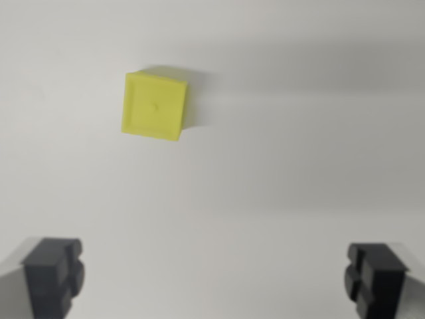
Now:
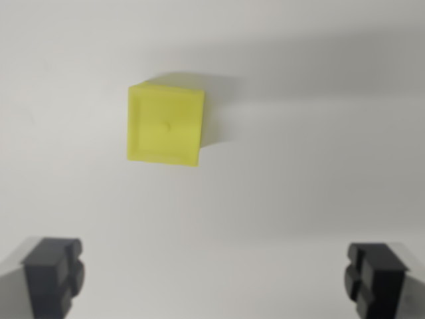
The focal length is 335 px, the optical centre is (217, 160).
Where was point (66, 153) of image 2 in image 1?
[70, 127]
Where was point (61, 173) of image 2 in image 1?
[64, 143]
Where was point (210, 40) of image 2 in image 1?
[195, 40]
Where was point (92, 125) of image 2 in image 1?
[93, 104]
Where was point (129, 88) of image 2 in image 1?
[127, 74]
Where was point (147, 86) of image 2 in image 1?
[141, 73]
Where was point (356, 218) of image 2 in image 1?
[309, 195]
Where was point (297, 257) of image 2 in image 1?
[259, 226]
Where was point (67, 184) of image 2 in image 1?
[68, 153]
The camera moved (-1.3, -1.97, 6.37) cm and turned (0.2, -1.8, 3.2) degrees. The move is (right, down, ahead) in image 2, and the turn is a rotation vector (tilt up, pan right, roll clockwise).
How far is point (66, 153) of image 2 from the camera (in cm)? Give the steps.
Match in image 1: (70, 127)
Lens distortion: small
With the camera's turn undone = (70, 127) rotated by (-0.2, 1.8, -3.2) degrees = (81, 136)
Disparity in y = 136 - 153 = -17 px
Pixels from centre = 136 - 160 = -24 px
Depth = (focal length * move down - pixels from centre * move ahead) / disparity = (335 * (-1.97) - (-24) * 6.37) / (-17) = (-659.95 - (-152.88)) / (-17) = -507.07 / (-17) = 29.8 cm
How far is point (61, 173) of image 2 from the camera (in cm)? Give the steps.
Match in image 1: (64, 143)
Lens distortion: small
With the camera's turn undone = (64, 143) rotated by (-0.2, 1.8, -3.2) degrees = (76, 153)
Disparity in y = 153 - 173 = -20 px
Pixels from centre = 153 - 160 = -7 px
Depth = (focal length * move down - pixels from centre * move ahead) / disparity = (335 * (-1.97) - (-7) * 6.37) / (-20) = (-659.95 - (-44.59)) / (-20) = -615.36 / (-20) = 30.8 cm
